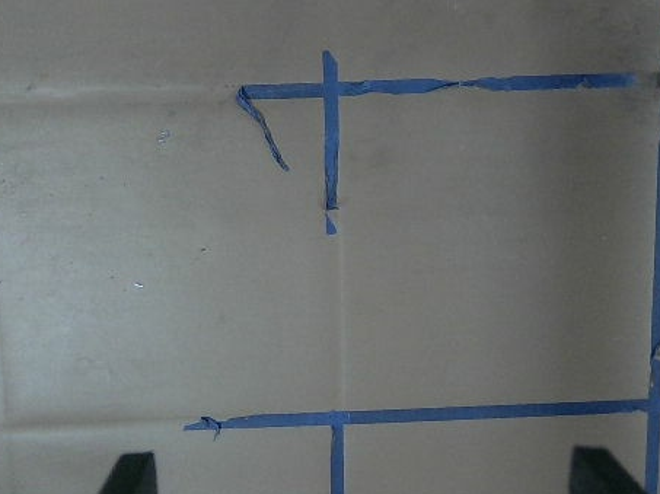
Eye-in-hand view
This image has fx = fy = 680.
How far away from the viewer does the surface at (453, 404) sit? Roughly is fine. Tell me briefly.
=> Depth: 51cm.
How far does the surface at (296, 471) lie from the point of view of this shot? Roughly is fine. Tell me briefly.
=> Roughly 51cm from the viewpoint.
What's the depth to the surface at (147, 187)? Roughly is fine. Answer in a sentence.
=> The surface at (147, 187) sits about 47cm away.
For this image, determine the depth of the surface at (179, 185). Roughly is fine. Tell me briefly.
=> Looks like 47cm.
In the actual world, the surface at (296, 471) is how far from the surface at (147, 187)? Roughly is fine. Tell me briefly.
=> Around 24cm.
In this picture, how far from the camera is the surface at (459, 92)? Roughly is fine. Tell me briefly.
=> 47cm from the camera.
